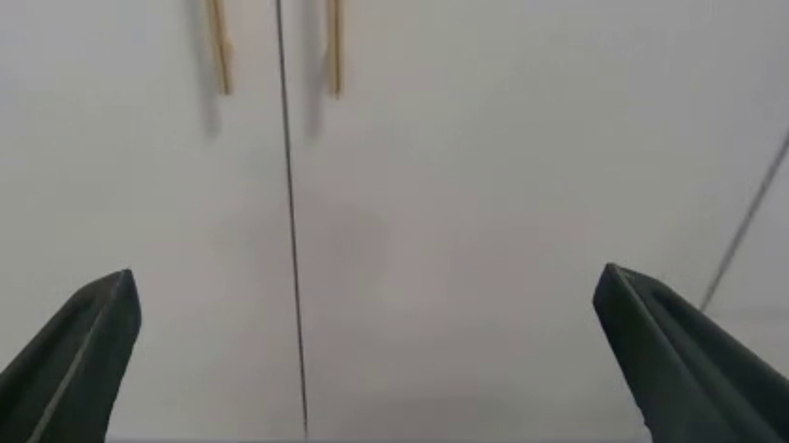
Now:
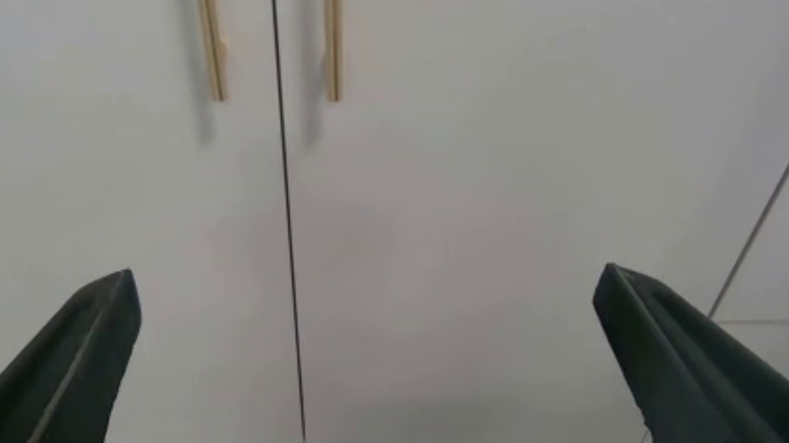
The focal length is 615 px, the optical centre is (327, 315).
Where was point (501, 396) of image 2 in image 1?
[500, 389]
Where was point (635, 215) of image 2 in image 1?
[630, 209]
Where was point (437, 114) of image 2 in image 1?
[436, 109]
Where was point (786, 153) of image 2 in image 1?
[777, 147]
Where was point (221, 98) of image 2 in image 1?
[226, 92]
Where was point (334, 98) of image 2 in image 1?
[336, 96]
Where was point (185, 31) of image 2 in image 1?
[191, 28]
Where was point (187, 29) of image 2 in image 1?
[193, 26]
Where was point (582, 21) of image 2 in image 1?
[577, 18]
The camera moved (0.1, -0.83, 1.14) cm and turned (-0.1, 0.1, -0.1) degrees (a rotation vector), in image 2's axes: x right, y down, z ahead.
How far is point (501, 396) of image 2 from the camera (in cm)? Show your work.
In image 1: (500, 389)
Lens distortion: small
Without the rotation = (500, 389) rotated by (0.1, -0.1, 0.1) degrees = (499, 388)
Shift in y = 388 - 396 = -8 px, too small to triangulate
Estimated depth: about 66.8 cm
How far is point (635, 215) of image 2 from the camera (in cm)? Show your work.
In image 1: (630, 209)
Lens distortion: small
Without the rotation = (630, 209) rotated by (0.1, -0.1, 0.1) degrees = (629, 209)
Shift in x = 629 - 635 = -6 px, too small to triangulate
Estimated depth: about 50.9 cm
